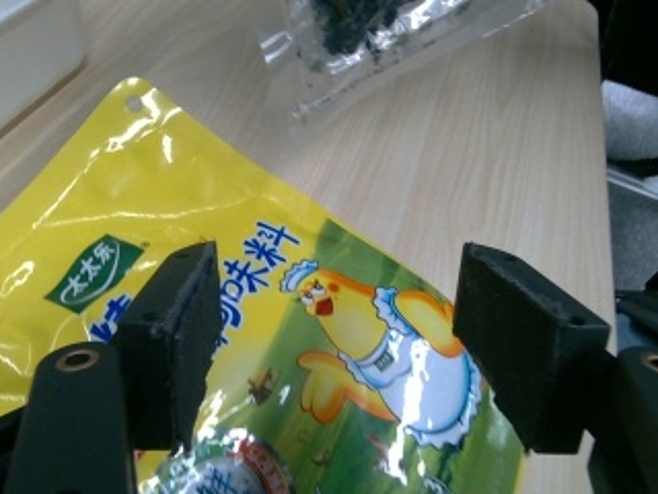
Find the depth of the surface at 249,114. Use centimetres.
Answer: Approx. 23.5 centimeters.
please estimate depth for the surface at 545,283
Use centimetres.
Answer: Approx. 8.5 centimeters.
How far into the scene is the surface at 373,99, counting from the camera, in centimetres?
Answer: Approx. 26.1 centimeters.
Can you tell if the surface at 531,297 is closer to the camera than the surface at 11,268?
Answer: Yes.
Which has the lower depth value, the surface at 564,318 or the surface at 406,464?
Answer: The surface at 564,318.
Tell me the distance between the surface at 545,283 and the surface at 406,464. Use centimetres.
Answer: Approx. 7.8 centimeters.
